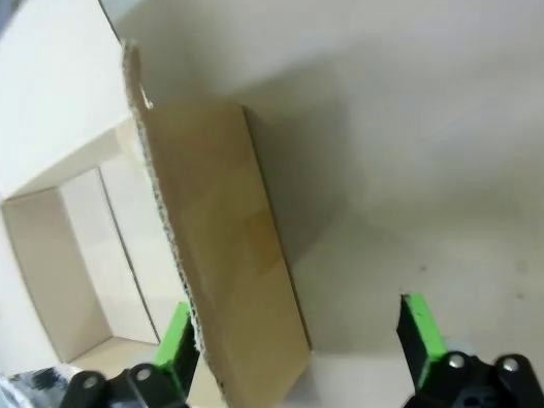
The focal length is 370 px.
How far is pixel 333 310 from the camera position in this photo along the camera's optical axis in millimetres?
312

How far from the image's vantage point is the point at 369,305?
0.964ft

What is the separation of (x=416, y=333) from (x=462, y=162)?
0.528ft

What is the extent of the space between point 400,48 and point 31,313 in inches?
20.83

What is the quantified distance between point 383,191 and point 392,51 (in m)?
0.10

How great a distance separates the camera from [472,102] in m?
0.22

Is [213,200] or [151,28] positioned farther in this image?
[151,28]

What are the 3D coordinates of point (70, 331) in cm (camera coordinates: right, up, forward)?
(-29.0, -18.3, 46.2)

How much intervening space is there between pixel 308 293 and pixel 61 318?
367 millimetres

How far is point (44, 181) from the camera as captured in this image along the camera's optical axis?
39.6 cm

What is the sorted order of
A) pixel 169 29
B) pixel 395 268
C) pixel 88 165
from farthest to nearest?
pixel 88 165
pixel 169 29
pixel 395 268

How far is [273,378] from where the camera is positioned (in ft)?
0.90

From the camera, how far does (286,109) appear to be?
0.29m

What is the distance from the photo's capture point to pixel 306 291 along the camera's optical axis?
1.053ft

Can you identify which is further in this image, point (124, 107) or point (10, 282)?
point (10, 282)

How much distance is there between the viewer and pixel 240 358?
24.6cm

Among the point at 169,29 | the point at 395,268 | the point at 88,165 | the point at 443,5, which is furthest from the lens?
the point at 88,165

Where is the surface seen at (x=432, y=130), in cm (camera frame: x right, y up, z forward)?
(11.0, 5.1, 23.7)

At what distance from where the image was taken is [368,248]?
28.2cm

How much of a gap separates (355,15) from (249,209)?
0.17m

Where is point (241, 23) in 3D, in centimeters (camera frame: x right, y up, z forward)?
(-2.7, 15.1, 28.6)

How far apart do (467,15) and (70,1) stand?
0.869 ft

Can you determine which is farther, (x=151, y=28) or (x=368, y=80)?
(x=151, y=28)
